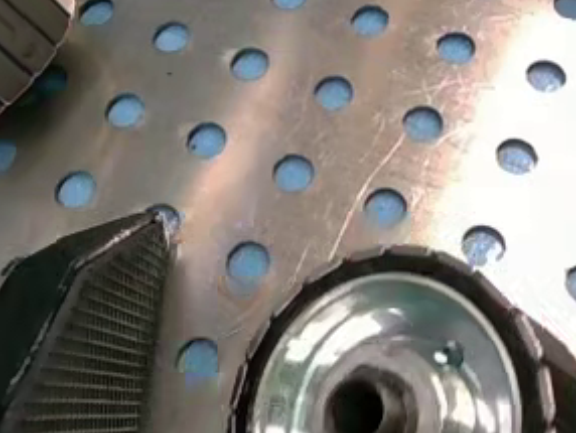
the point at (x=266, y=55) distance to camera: 13.1 centimeters.
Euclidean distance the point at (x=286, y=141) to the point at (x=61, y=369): 5.6 centimeters.
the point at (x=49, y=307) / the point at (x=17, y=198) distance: 5.6 centimeters.
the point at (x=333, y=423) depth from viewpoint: 8.7 centimeters.
